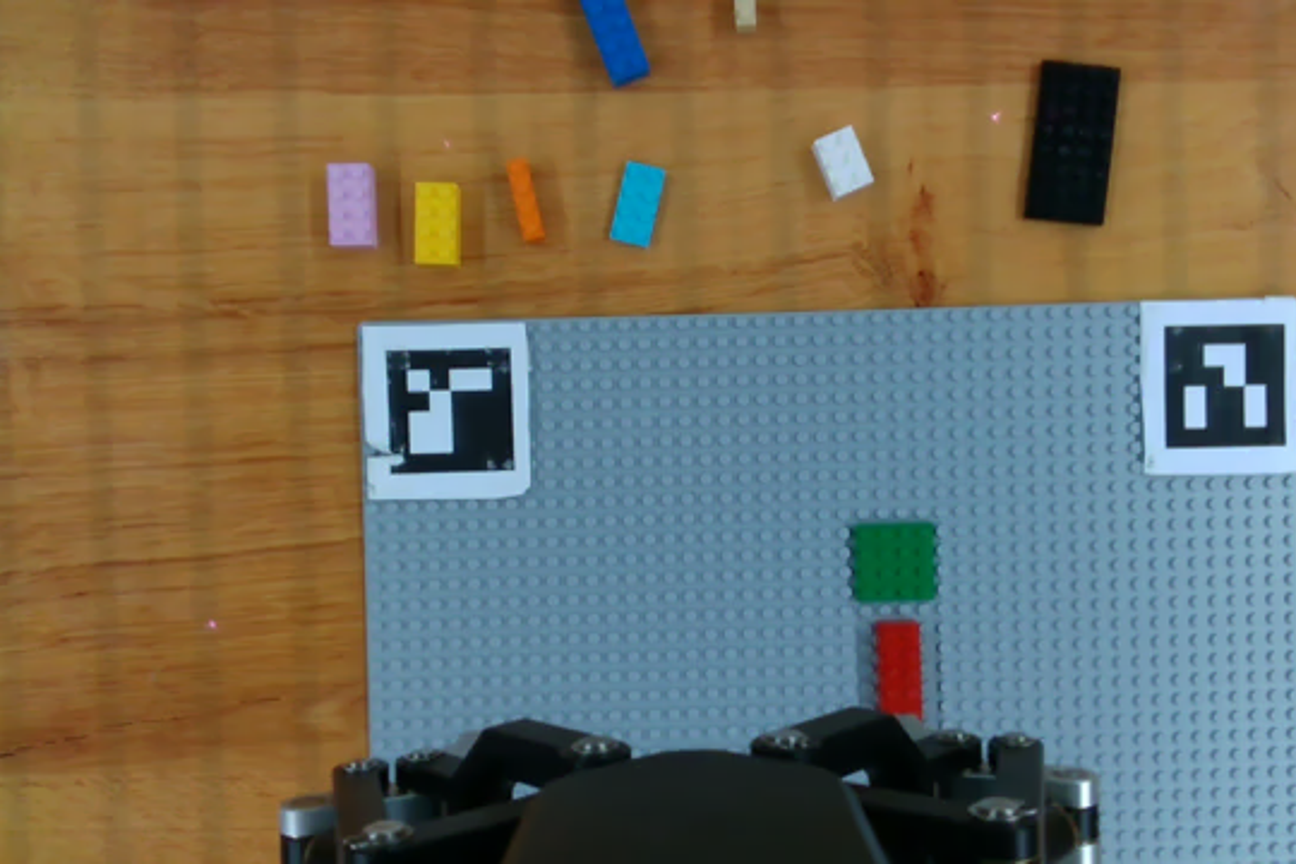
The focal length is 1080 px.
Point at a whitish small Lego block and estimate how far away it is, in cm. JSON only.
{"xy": [841, 157], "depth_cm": 43.8}
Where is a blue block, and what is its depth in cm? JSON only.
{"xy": [644, 181], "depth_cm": 43.9}
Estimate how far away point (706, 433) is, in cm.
44.4
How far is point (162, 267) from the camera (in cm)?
44.0
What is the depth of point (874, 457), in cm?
44.5
